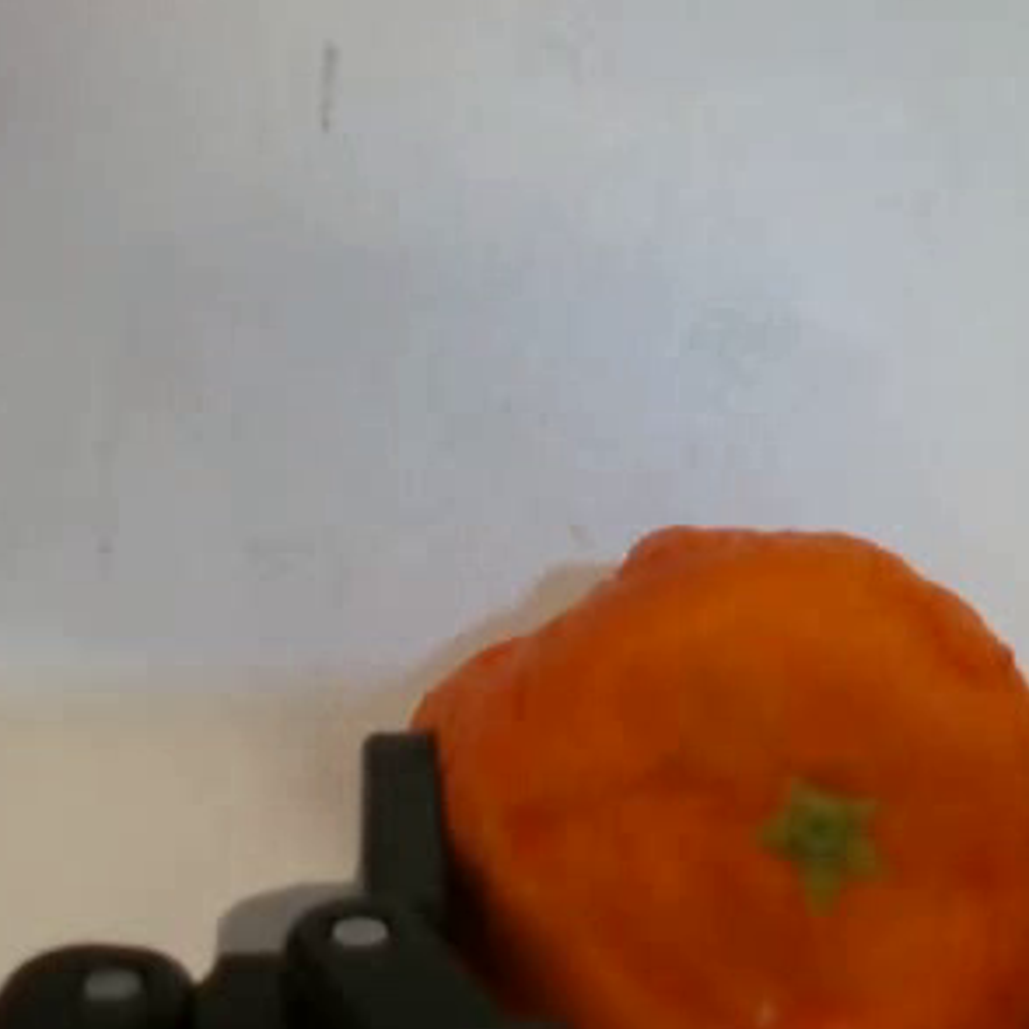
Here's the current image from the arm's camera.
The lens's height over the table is 249 mm.
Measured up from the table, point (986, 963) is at 97 mm.
